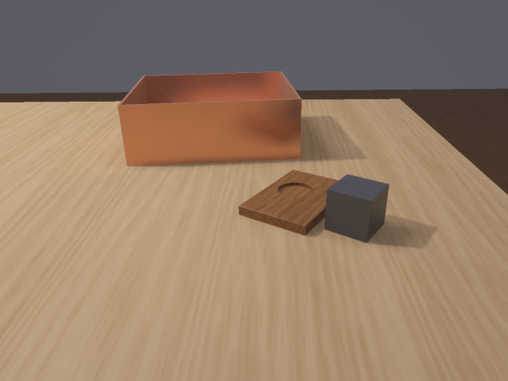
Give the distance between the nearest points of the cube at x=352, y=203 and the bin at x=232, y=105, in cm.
13.4 centimeters
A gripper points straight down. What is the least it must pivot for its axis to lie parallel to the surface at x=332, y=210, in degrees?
0 deg
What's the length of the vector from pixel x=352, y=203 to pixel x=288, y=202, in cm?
6.8 centimeters
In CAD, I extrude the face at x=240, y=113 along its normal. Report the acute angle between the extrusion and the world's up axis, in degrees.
90 deg
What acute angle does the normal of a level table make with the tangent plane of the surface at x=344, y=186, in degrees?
90 deg
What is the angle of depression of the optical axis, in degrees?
25 deg
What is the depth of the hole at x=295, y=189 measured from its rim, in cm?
0.3 centimeters
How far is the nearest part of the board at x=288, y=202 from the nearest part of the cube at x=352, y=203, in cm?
0.9 centimeters
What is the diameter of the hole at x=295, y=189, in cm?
3.3 centimeters
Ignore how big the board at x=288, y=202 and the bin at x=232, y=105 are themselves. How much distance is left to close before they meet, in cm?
5.2 centimeters
